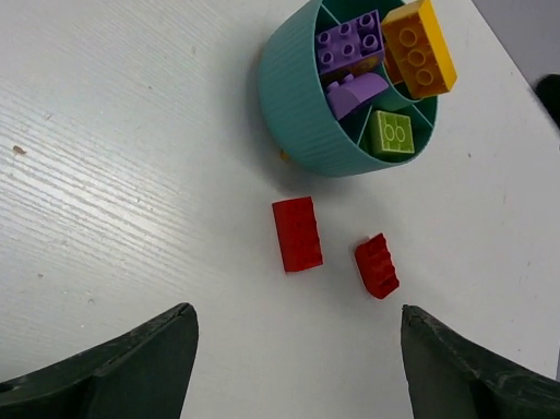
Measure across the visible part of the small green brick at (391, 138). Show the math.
Real size: about 3.4 cm
Edge pixels: (389, 113), (393, 154)
Size in pixels = sqrt((393 - 389)^2 + (154 - 113)^2) = 41 px
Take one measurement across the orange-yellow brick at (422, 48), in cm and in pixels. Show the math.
Real size: about 3.6 cm
Edge pixels: (395, 59), (444, 41)
Size in pixels = sqrt((444 - 395)^2 + (59 - 41)^2) = 52 px
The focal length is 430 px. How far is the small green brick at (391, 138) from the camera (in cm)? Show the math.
Depth = focal length * real size / size in pixels = 430 * 3.4 / 41 = 35.7 cm
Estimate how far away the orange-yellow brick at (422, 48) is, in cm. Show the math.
Depth = focal length * real size / size in pixels = 430 * 3.6 / 52 = 29.8 cm
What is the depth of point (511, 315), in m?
0.662
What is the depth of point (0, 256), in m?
0.258
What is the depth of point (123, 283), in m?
0.304
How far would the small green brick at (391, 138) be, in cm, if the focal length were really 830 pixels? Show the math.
Depth = focal length * real size / size in pixels = 830 * 3.4 / 41 = 68.8 cm
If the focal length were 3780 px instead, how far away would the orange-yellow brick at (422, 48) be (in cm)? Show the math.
Depth = focal length * real size / size in pixels = 3780 * 3.6 / 52 = 261.7 cm
